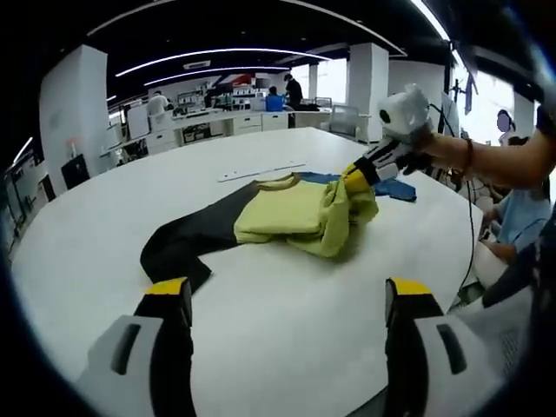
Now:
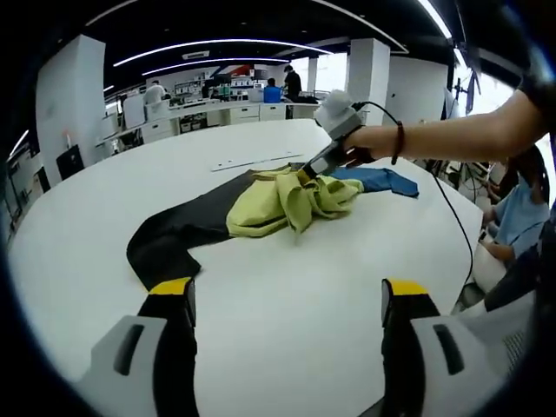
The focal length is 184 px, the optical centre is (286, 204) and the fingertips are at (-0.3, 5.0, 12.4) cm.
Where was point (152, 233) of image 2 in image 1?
[164, 241]
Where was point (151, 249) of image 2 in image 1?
[164, 256]
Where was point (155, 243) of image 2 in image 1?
[167, 250]
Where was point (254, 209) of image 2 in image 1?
[261, 218]
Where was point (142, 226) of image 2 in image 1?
[155, 234]
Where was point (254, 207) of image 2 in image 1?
[260, 215]
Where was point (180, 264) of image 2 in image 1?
[191, 269]
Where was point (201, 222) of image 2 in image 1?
[210, 231]
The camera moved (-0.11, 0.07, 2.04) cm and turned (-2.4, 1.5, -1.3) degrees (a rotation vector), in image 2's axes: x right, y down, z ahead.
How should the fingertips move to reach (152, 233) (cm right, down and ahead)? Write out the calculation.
In image 1: (164, 241)
Lens distortion: too large to triangulate
Depth ≈ 23.8 cm
Right of the camera ≈ -21.8 cm
Down from the camera ≈ 4.6 cm
From the fingertips = (right, down, depth) − fingertips = (-21.8, 4.6, 23.8) − (-0.3, 5.0, 12.4) = (-21.5, -0.4, 11.4) cm
Between the fingers? no
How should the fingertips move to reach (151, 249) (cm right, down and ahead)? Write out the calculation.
In image 1: (164, 256)
Lens distortion: too large to triangulate
Depth ≈ 21.2 cm
Right of the camera ≈ -20.0 cm
Down from the camera ≈ 6.7 cm
From the fingertips = (right, down, depth) − fingertips = (-20.0, 6.7, 21.2) − (-0.3, 5.0, 12.4) = (-19.7, 1.7, 8.8) cm
Between the fingers? no
